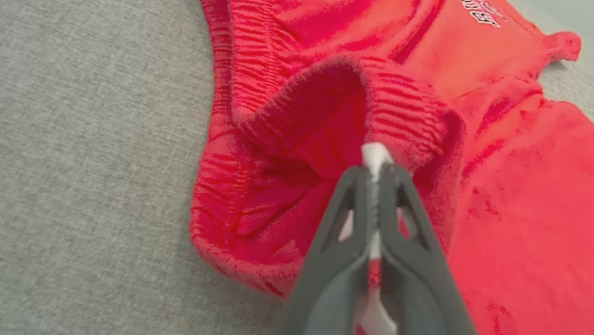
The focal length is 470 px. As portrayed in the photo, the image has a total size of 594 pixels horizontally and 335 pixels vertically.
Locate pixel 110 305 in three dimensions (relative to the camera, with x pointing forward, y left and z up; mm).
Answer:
(141, 53, -39)

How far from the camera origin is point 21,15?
0.591 feet

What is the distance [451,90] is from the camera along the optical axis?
23.3 cm

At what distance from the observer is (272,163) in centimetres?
16.7

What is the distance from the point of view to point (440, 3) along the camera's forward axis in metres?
0.29

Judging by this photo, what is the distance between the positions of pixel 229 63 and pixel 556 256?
0.17m

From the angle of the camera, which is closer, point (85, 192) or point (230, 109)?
point (85, 192)

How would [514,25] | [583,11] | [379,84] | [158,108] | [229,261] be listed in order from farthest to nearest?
[583,11], [514,25], [158,108], [229,261], [379,84]

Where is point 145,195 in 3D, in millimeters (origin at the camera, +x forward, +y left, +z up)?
(160, 49, -9)

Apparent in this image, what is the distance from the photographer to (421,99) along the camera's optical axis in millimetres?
117

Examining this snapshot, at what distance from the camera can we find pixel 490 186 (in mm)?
207

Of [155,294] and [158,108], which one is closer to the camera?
[155,294]

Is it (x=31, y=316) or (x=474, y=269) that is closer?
(x=31, y=316)

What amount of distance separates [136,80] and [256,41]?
0.153ft

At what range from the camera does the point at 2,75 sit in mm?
165

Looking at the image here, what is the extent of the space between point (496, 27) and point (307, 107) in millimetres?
221

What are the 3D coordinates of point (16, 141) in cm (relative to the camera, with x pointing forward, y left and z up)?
(15.5, 8.6, 0.8)

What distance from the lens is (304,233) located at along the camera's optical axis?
15.6 centimetres

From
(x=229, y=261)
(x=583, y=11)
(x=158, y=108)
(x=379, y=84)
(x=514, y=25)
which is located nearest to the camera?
(x=379, y=84)

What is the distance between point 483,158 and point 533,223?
0.128 feet

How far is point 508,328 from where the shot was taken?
0.17 m

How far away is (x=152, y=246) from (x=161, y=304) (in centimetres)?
1.8

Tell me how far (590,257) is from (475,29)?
15.8cm
